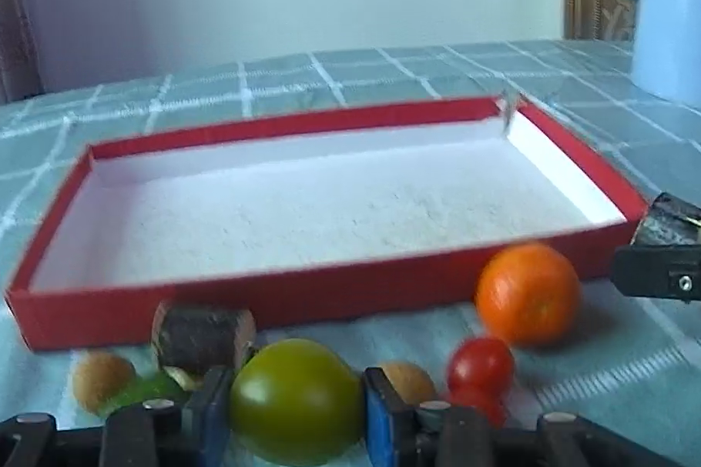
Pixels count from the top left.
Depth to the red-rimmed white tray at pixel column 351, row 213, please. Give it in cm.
34.1 cm
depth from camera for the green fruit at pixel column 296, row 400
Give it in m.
0.131 m
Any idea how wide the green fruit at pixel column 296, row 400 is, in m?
0.032 m
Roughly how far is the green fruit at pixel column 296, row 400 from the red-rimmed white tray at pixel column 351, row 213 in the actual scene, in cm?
22.0 cm
